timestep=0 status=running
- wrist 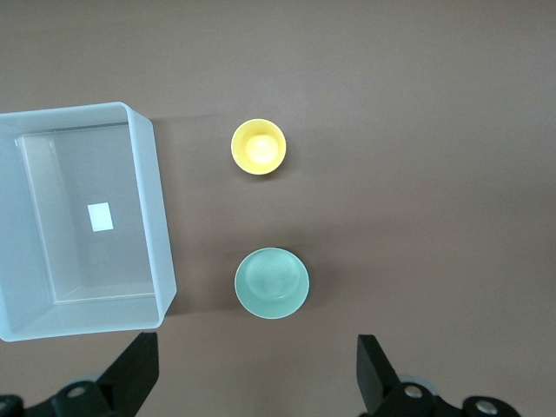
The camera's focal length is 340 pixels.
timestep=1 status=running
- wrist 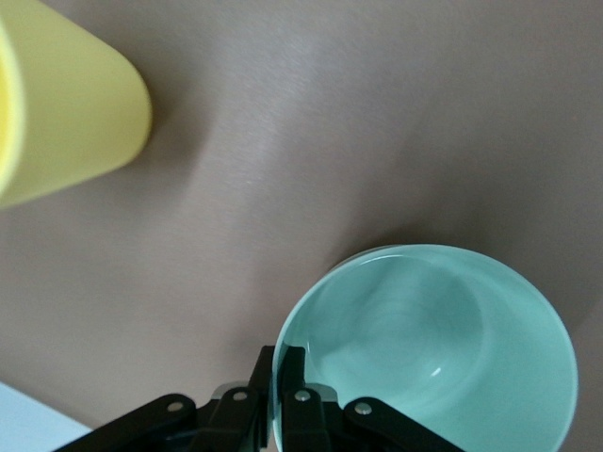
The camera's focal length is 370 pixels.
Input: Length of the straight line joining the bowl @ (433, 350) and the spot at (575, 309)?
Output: around 6.5cm
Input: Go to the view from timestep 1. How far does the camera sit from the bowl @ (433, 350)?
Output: around 17.8cm
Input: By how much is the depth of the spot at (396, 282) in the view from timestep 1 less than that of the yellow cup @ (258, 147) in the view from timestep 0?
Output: 37.5cm
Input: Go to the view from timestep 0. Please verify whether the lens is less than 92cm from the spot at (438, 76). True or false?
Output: true
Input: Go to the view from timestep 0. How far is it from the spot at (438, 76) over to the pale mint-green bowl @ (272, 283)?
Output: around 43.4cm
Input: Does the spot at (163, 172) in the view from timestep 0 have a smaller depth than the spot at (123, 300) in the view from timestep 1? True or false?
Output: false
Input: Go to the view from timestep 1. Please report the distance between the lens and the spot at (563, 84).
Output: around 14.3cm
